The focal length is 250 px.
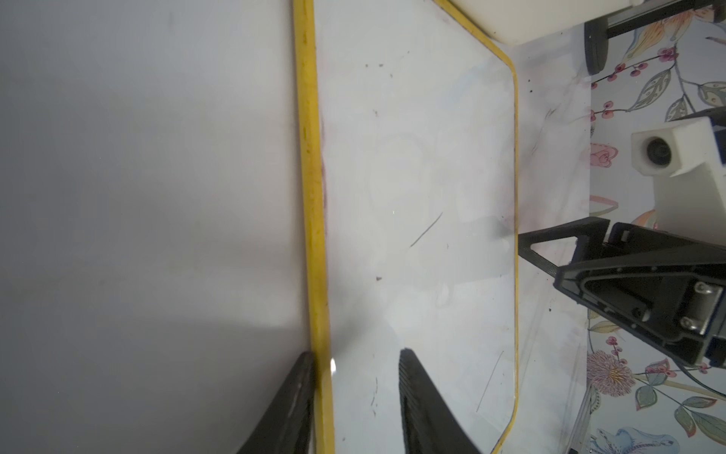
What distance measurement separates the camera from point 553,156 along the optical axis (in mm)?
322

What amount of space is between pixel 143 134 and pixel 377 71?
89 mm

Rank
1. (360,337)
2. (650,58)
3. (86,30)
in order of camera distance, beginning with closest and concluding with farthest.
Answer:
1. (86,30)
2. (360,337)
3. (650,58)

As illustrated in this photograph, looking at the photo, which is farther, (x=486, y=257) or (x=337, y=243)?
(x=486, y=257)

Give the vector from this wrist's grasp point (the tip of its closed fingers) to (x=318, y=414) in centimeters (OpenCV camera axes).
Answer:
(-1.6, 1.7, 0.0)

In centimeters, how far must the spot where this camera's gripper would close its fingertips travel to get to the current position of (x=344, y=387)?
1.9

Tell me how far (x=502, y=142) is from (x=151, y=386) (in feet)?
0.795

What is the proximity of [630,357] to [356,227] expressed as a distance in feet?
2.533

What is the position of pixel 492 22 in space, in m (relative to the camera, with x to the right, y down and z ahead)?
(0.085, -0.119, 0.162)

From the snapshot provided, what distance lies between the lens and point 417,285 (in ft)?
0.447

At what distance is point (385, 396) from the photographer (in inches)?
4.84

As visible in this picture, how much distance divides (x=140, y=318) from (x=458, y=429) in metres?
0.082

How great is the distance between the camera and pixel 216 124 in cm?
7.2

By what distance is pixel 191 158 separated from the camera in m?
0.069

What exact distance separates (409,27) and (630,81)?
2.217ft

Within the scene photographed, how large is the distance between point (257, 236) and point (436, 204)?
0.101 m

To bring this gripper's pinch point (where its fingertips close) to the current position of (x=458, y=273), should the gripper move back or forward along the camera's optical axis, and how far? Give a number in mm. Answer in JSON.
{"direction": "forward", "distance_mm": 69}

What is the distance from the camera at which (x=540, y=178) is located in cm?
28.4

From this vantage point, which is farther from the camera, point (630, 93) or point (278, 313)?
point (630, 93)

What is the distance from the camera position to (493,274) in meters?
0.202

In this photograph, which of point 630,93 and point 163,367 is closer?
point 163,367

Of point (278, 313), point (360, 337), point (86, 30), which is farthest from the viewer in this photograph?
point (360, 337)

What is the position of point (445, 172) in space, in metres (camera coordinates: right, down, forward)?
(0.051, -0.027, 0.151)

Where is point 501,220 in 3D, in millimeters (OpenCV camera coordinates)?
(116, -1, 209)

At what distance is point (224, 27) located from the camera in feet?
0.238

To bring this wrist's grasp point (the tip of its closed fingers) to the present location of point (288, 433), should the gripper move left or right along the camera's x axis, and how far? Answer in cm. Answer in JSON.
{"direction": "left", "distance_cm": 1.8}

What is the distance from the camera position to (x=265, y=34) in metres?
0.080
